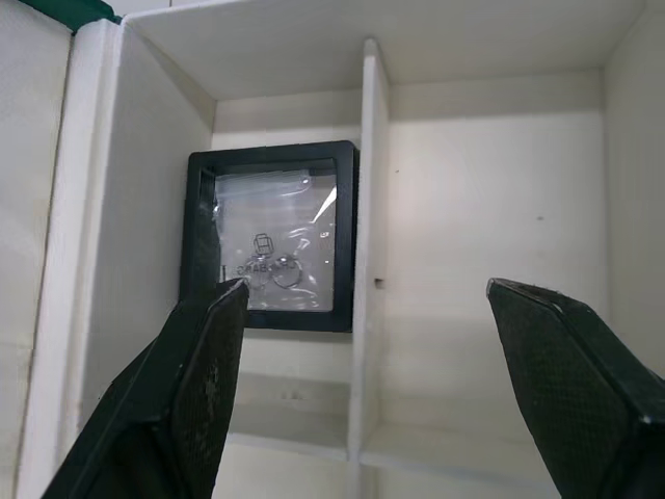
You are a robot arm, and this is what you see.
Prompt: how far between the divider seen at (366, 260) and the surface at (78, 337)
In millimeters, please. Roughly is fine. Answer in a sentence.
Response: Going straight from the divider seen at (366, 260) to the surface at (78, 337) covers 93 millimeters.

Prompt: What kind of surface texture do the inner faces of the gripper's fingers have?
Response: A fine mesh-like texture.

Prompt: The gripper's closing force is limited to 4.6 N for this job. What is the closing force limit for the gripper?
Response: 4.6 N

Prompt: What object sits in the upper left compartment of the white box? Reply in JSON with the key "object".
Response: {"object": "black square frame with a clear plastic bag inside"}

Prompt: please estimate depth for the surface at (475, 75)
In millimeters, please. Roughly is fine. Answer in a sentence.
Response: In camera coordinates, the surface at (475, 75) has a depth of 155 millimeters.

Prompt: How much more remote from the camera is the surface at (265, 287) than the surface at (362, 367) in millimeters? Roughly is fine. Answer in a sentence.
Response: Measured from the camera, the surface at (265, 287) sits behind the surface at (362, 367) by 35 millimeters.

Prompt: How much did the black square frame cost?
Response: Can't tell from the photo.

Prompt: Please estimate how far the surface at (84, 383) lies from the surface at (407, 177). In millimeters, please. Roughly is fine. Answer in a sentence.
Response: In the real scene, the surface at (84, 383) and the surface at (407, 177) are separated by 130 millimeters, point to point.

